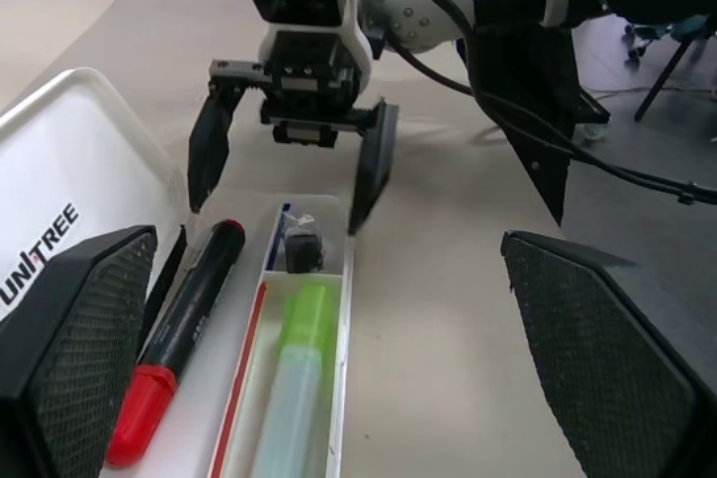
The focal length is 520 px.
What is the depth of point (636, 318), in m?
0.065
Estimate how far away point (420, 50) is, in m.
0.329
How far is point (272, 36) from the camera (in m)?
0.266
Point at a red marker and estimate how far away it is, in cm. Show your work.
Position in the image: (163, 361)
Edges: (153, 334), (192, 352)
Size in pixels = √((192 − 153)² + (352 − 334)²) = 43 px
Real size ≈ 1.7 cm
Depth = focal length × real size / size in pixels = 520 × 1.7 / 43 = 20.6 cm
